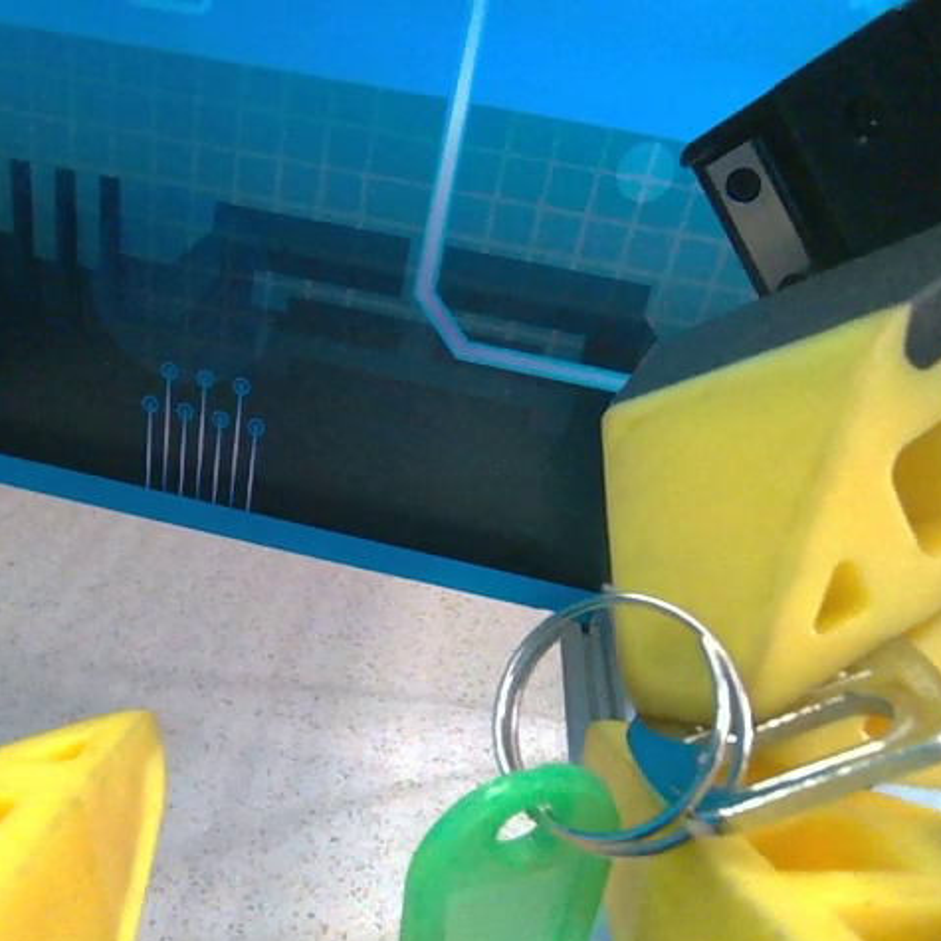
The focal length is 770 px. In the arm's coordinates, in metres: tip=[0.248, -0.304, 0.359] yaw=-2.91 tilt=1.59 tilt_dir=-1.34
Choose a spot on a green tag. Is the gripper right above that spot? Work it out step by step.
Green tag: pixel (502, 876)
Where the gripper would land: below the image
Offset right in the image: about 0.014 m
Offset up in the image: about -0.016 m, after correcting for the viewing angle (in raw pixels, the point is above the landing spot)
Image right, in the arm's axes = (cos(yaw), sin(yaw)) = (cos(-2.91), sin(-2.91)) = (-0.973, -0.230)
Image up, in the arm's axes = (-sin(yaw), cos(yaw)) = (0.230, -0.973)
Move = offset right * image right + offset up * image up = 0.014 * (-0.973, -0.230) + (-0.016) * (0.230, -0.973) = (-0.017, 0.012) m
New position = tip + move = (0.248, -0.304) + (-0.017, 0.012) = (0.231, -0.292) m
Distance to move = sqrt((-0.017)^2 + 0.012^2) = 0.021 m
Lined up (within 0.02 m)? 0.021 >= 0.02, so no
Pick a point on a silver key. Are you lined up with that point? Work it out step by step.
Silver key: pixel (844, 730)
Where the gripper would land: below the image
Offset right in the image: about 0.036 m
Offset up in the image: about -0.020 m, after correcting for the viewing angle (in raw pixels, the point is above the landing spot)
Image right, in the arm's axes = (cos(yaw), sin(yaw)) = (cos(-2.91), sin(-2.91)) = (-0.973, -0.230)
Image up, in the arm's axes = (-sin(yaw), cos(yaw)) = (0.230, -0.973)
Move = offset right * image right + offset up * image up = 0.036 * (-0.973, -0.230) + (-0.020) * (0.230, -0.973) = (-0.040, 0.011) m
New position = tip + move = (0.248, -0.304) + (-0.040, 0.011) = (0.208, -0.293) m
Distance to move = sqrt((-0.040)^2 + 0.011^2) = 0.041 m
Lined up (within 0.02 m)? 0.041 >= 0.02, so no
